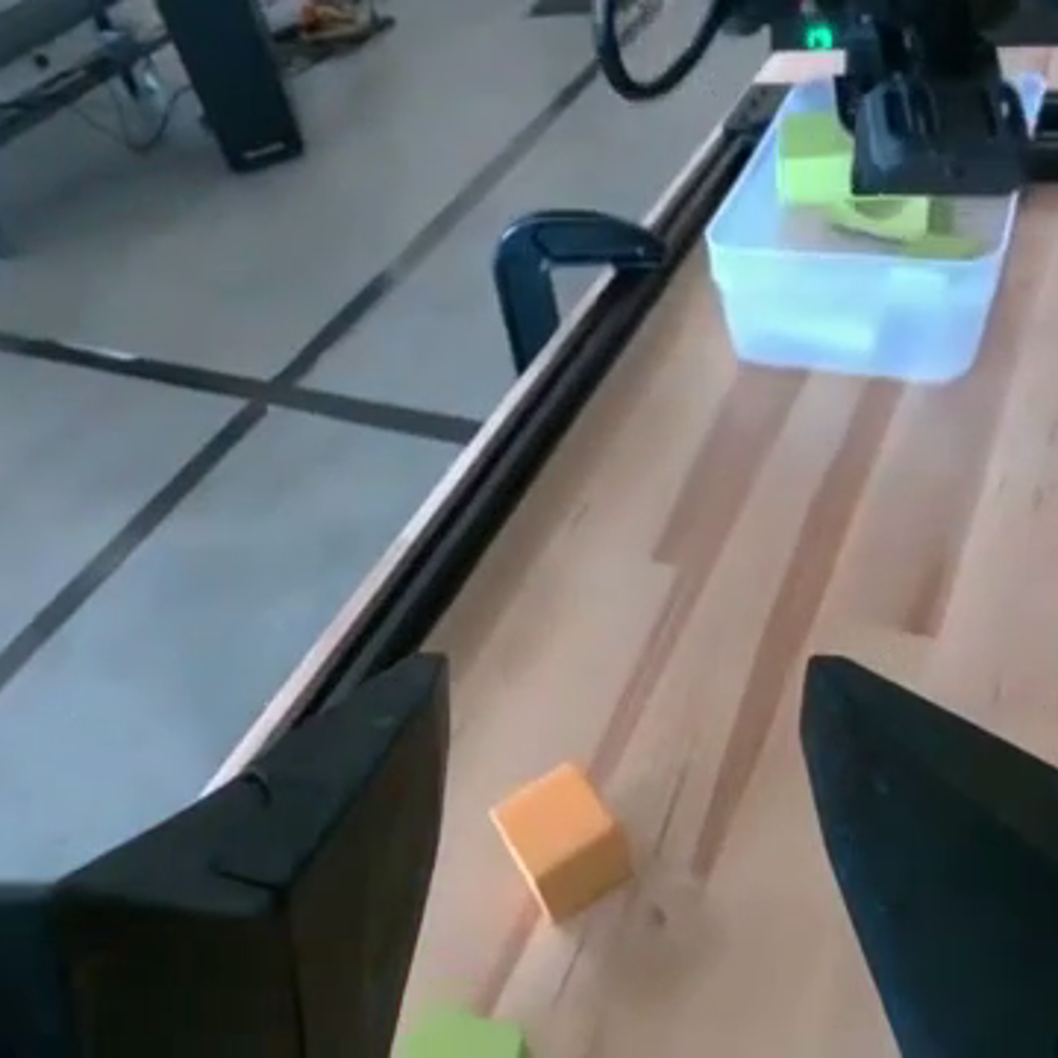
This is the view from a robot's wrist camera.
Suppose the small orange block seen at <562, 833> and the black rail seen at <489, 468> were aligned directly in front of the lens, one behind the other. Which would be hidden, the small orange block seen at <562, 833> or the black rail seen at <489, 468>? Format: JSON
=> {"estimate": "the black rail"}
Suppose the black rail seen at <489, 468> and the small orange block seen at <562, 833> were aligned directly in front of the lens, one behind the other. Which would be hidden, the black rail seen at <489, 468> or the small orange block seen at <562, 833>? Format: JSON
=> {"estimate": "the black rail"}
